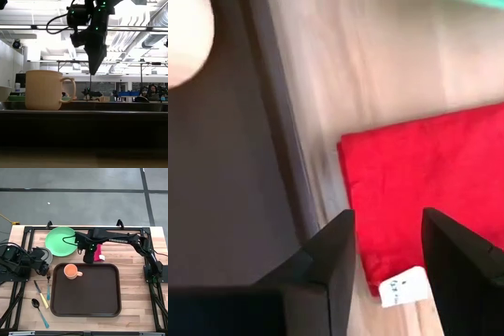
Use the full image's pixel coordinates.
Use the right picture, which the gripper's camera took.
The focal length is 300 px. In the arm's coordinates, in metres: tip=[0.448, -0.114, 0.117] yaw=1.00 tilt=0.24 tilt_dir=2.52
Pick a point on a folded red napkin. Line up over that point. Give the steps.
Folded red napkin: pixel (502, 168)
Where the gripper would land: (372, 179)
Error right in the image: about 0.093 m
Error up in the image: about 0.007 m
Image right, in the arm's axes = (cos(yaw), sin(yaw)) = (cos(1.00), sin(1.00)) = (0.540, 0.841)
Image up, in the arm's axes = (-sin(yaw), cos(yaw)) = (-0.841, 0.540)
Move = error right * image right + error up * image up = 0.093 * (0.540, 0.841) + 0.007 * (-0.841, 0.540) = (0.044, 0.082) m
Target = tip + move = (0.448, -0.114) + (0.044, 0.082) = (0.492, -0.032) m
Length of the move = sqrt(0.044^2 + 0.082^2) = 0.093 m
Lined up before moving (within 0.02 m)? 0.093 >= 0.02, so no
